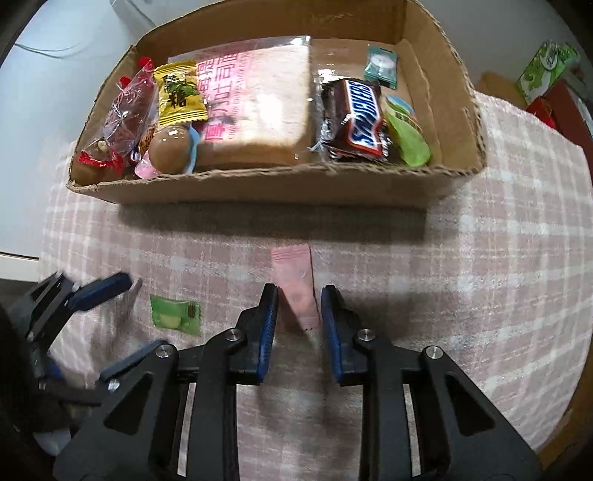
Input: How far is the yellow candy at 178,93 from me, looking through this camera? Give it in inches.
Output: Maybe 3.9 inches.
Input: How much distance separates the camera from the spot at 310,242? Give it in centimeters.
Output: Somewhere near 13.2 centimeters.
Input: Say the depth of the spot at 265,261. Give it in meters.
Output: The depth is 0.133 meters.
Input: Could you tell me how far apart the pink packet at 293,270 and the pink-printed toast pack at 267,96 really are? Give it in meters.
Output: Estimated: 0.098 meters.
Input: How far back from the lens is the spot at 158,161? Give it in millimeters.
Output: About 103 millimeters from the camera.
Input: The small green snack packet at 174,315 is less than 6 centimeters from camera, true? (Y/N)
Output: N.
